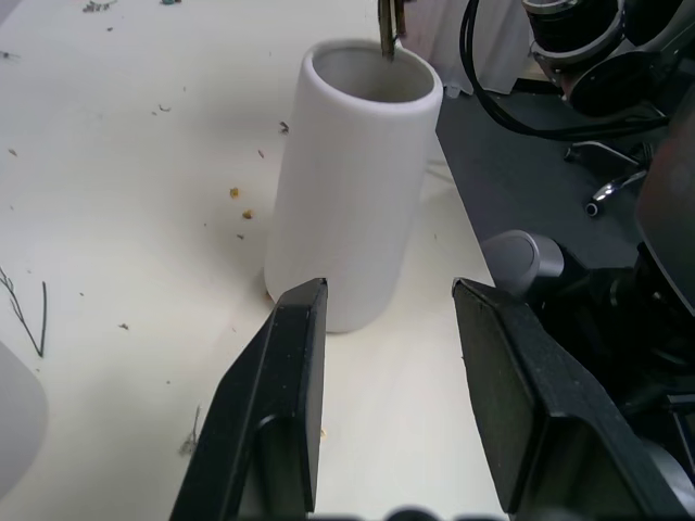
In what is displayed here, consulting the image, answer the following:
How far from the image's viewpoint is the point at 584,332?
0.376m

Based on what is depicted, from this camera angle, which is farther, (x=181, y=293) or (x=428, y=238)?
(x=428, y=238)

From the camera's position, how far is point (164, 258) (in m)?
0.256

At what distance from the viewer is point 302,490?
6.7 centimetres

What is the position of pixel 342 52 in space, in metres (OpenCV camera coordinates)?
(-0.003, -0.089, 0.177)

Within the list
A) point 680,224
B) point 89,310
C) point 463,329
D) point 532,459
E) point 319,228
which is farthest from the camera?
point 680,224

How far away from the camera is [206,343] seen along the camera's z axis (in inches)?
9.01

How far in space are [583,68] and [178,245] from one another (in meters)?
0.311

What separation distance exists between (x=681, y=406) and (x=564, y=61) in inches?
11.19

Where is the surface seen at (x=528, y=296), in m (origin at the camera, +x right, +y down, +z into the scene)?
(0.186, 0.035, 0.441)

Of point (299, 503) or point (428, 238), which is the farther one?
point (428, 238)

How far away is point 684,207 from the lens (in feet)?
0.917

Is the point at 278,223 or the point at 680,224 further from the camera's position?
the point at 680,224

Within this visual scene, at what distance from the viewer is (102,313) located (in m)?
0.229

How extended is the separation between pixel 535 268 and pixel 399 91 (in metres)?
0.315

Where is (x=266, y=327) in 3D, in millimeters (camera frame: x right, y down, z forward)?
(-14, 11, 75)

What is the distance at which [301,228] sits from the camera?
7.55 inches

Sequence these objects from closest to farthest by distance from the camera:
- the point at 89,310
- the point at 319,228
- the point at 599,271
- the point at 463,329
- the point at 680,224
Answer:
1. the point at 463,329
2. the point at 319,228
3. the point at 89,310
4. the point at 680,224
5. the point at 599,271

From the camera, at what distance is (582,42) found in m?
0.297

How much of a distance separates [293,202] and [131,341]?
11.8cm

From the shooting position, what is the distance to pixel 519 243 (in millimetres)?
461

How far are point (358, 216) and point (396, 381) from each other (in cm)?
10.3
